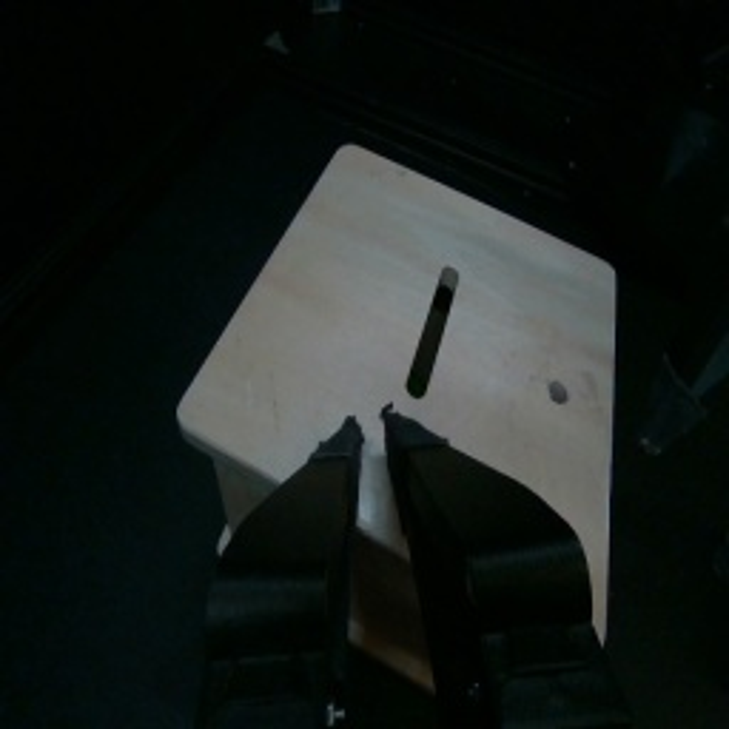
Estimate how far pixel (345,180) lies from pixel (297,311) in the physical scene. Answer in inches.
Straight line: 2.8 in.
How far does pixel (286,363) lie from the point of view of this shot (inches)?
6.6 in.
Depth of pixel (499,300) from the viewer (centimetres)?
19.7 cm.
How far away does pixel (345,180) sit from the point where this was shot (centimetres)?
It's about 22.3 cm away.
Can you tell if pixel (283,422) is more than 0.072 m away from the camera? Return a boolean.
true
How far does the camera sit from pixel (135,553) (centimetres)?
It's roughly 23.5 cm from the lens.
